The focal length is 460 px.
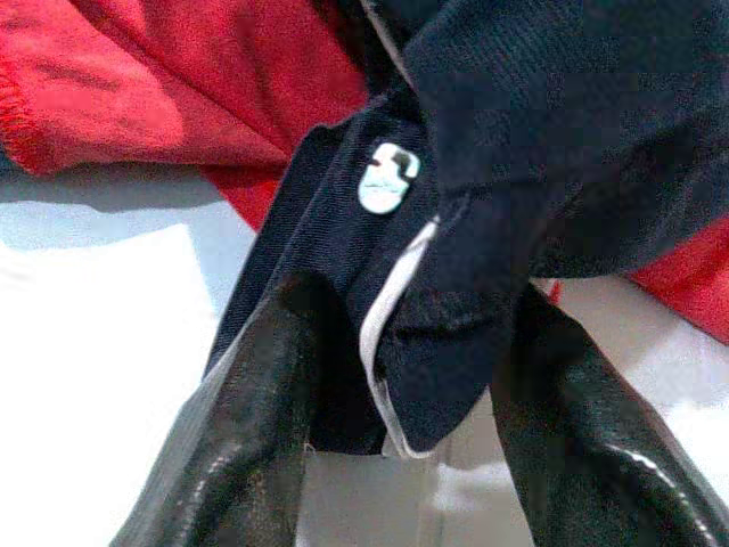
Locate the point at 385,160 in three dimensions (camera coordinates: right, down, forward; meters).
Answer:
(0.004, -0.021, 0.088)

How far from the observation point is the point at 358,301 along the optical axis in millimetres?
85

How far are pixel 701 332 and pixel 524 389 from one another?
101 millimetres

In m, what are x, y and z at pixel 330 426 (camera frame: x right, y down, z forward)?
(-0.007, 0.032, 0.093)

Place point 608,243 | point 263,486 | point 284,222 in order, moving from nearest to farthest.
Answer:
point 263,486 → point 608,243 → point 284,222

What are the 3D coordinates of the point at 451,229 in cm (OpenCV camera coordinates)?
(1.2, -0.5, 6.2)

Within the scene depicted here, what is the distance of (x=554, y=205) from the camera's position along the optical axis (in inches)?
2.43

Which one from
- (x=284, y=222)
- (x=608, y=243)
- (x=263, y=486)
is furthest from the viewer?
(x=284, y=222)

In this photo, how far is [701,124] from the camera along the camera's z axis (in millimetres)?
62

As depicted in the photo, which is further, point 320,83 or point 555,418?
point 320,83

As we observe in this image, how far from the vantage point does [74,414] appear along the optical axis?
0.331 ft

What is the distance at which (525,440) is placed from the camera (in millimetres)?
72

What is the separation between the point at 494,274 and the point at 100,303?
0.323 ft

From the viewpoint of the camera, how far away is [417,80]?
0.07 m

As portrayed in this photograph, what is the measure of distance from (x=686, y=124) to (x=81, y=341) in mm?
126

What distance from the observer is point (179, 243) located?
12.3 cm

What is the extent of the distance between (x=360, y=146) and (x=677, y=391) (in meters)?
0.12

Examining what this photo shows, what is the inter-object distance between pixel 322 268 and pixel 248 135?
45 millimetres

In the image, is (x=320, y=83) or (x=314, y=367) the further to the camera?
(x=320, y=83)

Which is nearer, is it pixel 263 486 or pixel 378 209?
pixel 263 486

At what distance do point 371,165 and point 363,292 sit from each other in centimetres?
2.5

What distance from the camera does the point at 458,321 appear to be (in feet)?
0.21

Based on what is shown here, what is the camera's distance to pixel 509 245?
61 mm
